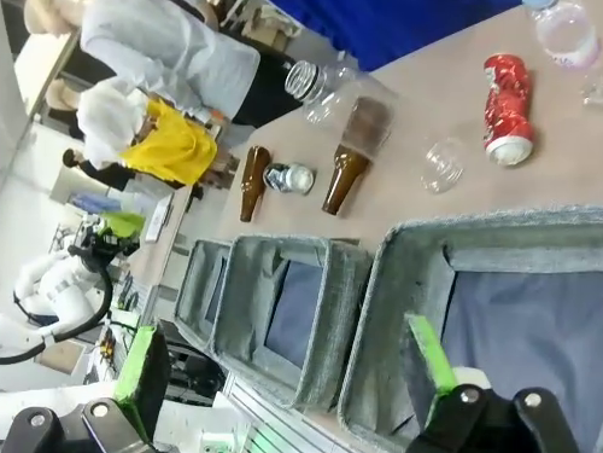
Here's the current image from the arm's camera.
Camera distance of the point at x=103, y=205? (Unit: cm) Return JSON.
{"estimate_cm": 532.4}

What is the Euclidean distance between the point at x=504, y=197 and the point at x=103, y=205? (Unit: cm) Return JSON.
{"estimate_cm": 563.8}

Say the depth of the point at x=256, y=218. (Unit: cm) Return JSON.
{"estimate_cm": 101.1}

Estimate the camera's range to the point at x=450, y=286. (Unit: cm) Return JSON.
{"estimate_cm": 45.2}

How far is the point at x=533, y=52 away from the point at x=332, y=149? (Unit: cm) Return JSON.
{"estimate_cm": 43.0}

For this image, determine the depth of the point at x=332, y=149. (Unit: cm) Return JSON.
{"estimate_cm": 81.1}

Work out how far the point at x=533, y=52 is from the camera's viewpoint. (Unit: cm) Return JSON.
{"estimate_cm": 45.1}

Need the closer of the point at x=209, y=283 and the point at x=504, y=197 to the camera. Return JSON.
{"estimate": "point at x=504, y=197"}

